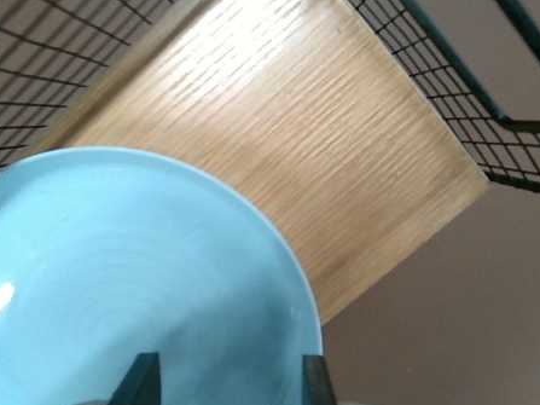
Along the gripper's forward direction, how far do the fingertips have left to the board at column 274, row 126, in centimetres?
Close to 5.4 centimetres.
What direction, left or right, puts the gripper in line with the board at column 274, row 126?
Hmm, right.
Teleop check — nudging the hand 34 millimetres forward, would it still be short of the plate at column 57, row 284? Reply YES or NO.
YES
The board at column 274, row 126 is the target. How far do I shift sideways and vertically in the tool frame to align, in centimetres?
It's 1.6 centimetres right and 9.2 centimetres up.
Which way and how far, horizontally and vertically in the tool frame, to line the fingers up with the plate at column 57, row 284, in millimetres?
You'd move 85 millimetres left and 20 millimetres up.
